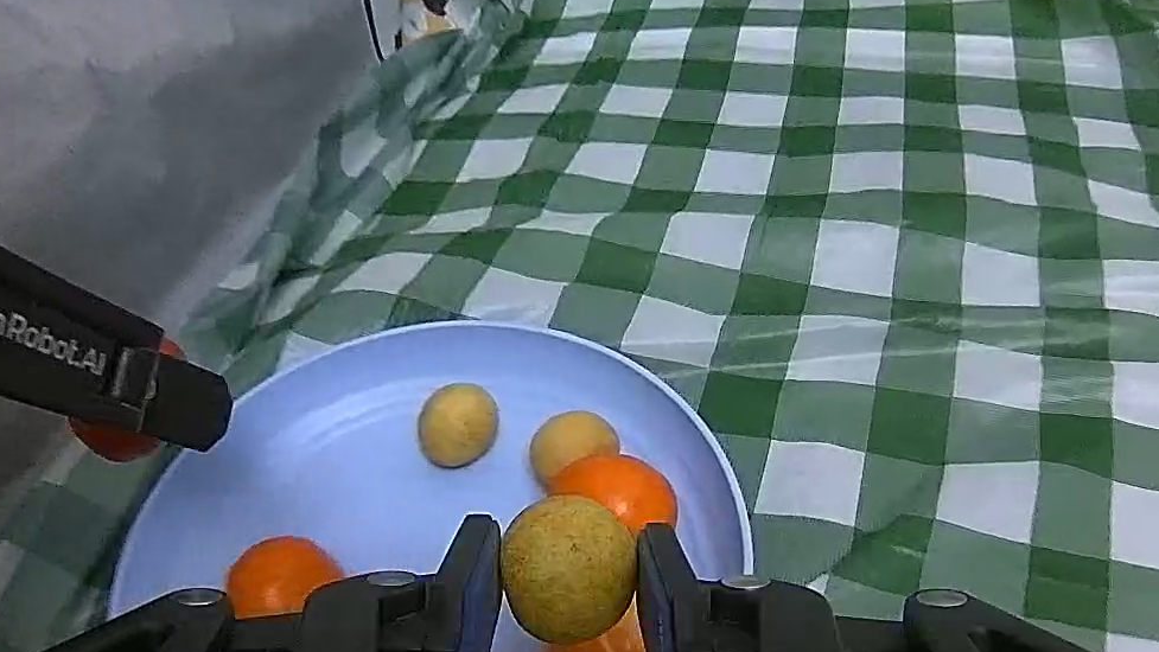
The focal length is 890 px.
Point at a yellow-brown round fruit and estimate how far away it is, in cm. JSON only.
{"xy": [567, 557], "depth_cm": 12.9}
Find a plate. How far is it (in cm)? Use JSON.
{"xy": [317, 456], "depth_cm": 30.2}
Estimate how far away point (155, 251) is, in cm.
38.3
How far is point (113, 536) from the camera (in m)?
0.26
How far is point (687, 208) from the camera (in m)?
0.38
